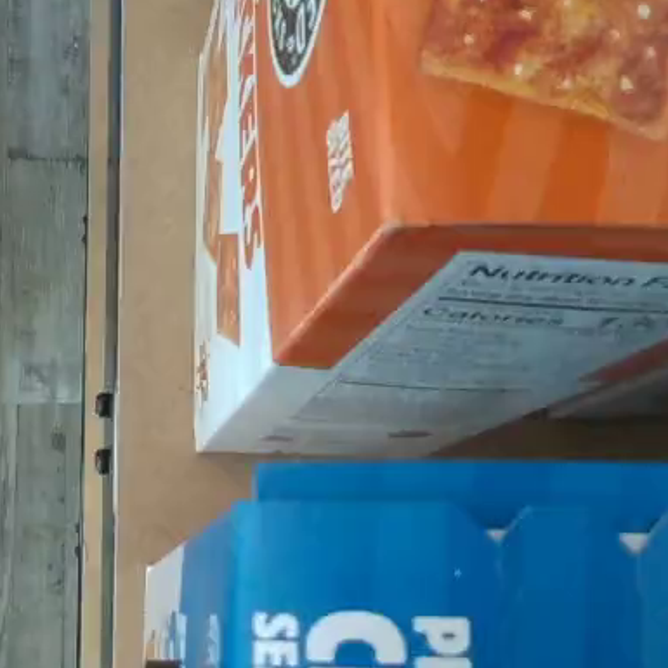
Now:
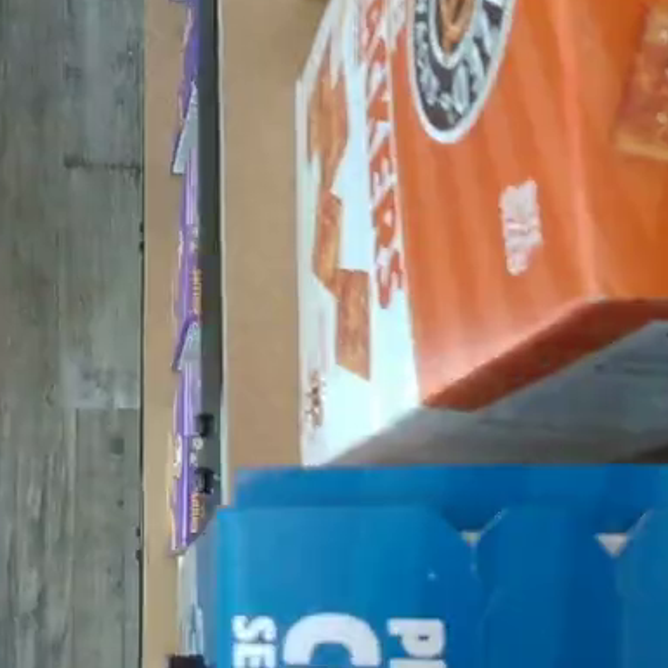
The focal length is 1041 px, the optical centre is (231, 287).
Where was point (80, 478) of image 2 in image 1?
[20, 474]
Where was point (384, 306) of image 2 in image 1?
[248, 265]
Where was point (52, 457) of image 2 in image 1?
out of view
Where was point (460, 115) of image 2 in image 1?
[300, 55]
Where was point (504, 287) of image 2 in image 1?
[328, 227]
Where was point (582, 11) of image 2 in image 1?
out of view
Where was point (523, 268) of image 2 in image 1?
[340, 204]
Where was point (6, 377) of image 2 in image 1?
out of view
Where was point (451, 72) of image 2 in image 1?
[295, 12]
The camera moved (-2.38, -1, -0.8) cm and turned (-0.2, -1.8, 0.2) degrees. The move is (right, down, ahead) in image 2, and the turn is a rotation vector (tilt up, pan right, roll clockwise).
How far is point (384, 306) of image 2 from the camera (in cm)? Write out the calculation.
Same point in image 1: (248, 265)
Lens distortion: small
Corrected for the turn = (248, 265) rotated by (0.2, 1.8, -0.2) degrees = (281, 261)
Shift in x = 281 − 384 = -103 px
Pixels from centre = 281 − 231 = 50 px
Depth = (focal length × move right − pixels from centre × move ahead) / shift = (1041 × (-2.38) − 50 × (-0.8)) / (-103) = (-2477.58 − (-40)) / (-103) = -2437.58 / (-103) = 23.7 cm
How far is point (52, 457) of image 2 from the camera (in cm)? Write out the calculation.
Same point in image 1: out of view, so can't triangulate
Depth by eye ≈ 102.9 cm
